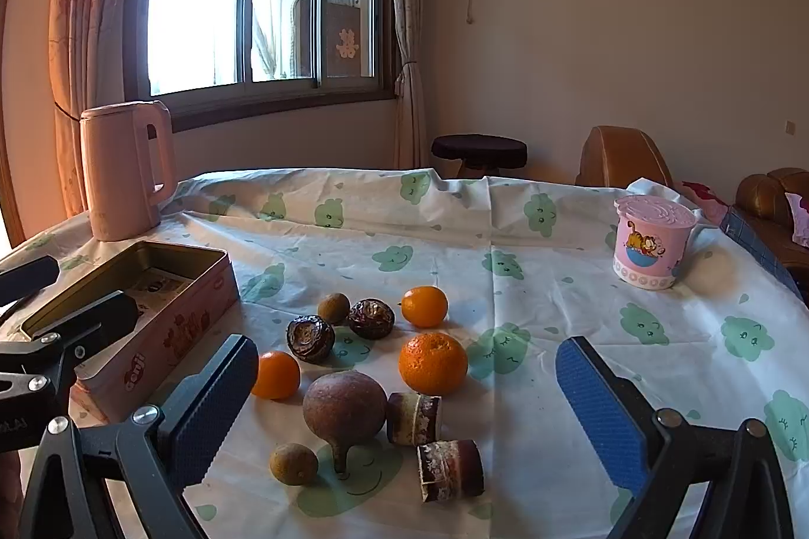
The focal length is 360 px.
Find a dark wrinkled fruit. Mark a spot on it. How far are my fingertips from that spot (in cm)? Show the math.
Where the fingertips would meet: at (408, 333), depth ≈ 12.9 cm
Dark wrinkled fruit: at (370, 318), depth ≈ 28.2 cm
Forward = object depth − fingertip depth = 28.2 − 12.9 = 15.3 cm
Right of the fingertips ≈ -2.9 cm
Down from the fingertips ≈ 3.1 cm
Distance = √(forward² + right² + down²) = √(15.3² + (-2.9)² + 3.1²) = 15.9 cm
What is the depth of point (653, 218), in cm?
32.2
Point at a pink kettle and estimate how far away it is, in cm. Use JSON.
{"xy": [125, 196], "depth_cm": 44.5}
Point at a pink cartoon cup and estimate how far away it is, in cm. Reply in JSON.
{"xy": [655, 228], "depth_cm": 31.1}
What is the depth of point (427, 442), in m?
0.17
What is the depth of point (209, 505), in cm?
13.5
